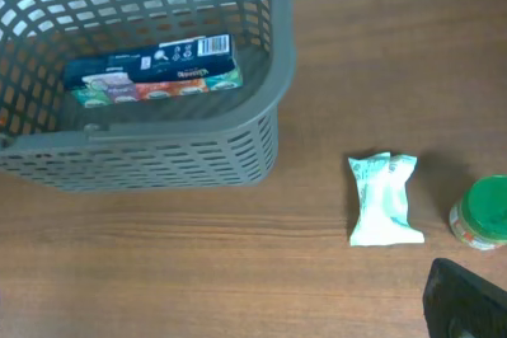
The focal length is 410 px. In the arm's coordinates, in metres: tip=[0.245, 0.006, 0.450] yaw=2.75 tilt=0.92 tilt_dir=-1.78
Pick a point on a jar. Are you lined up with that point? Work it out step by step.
Jar: pixel (494, 215)
Going straight down, the gripper lands at: (303, 326)
Offset right in the picture: about 0.209 m
Offset up in the picture: about 0.102 m
Picture right, in the arm's axes = (cos(yaw), sin(yaw)) = (cos(2.75), sin(2.75)) = (-0.924, 0.382)
Picture up, in the arm's axes = (-sin(yaw), cos(yaw)) = (-0.382, -0.924)
Move = offset right * picture right + offset up * picture up = 0.209 * (-0.924, 0.382) + 0.102 * (-0.382, -0.924) = (-0.232, -0.014) m
Goal = tip + move = (0.245, 0.006) + (-0.232, -0.014) = (0.013, -0.008) m
Distance to move = sqrt((-0.232)^2 + (-0.014)^2) = 0.232 m
Lined up (within 0.02 m)? 0.232 >= 0.02, so no
